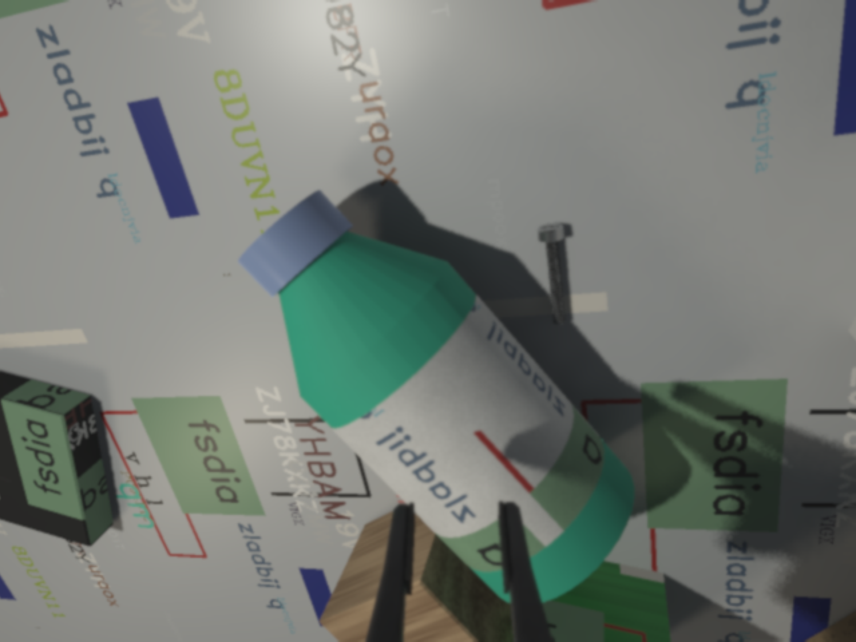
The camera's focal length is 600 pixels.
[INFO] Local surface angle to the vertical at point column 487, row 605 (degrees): 0
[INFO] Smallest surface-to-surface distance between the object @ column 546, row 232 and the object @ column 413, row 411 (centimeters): 1.3
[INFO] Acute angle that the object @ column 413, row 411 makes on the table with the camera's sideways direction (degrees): 47
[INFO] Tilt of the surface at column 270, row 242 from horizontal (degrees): 15
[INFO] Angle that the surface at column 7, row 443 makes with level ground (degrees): 0
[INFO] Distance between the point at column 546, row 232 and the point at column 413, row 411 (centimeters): 6.4
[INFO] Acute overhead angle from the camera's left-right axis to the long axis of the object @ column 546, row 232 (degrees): 79
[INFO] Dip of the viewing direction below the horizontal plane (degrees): 60
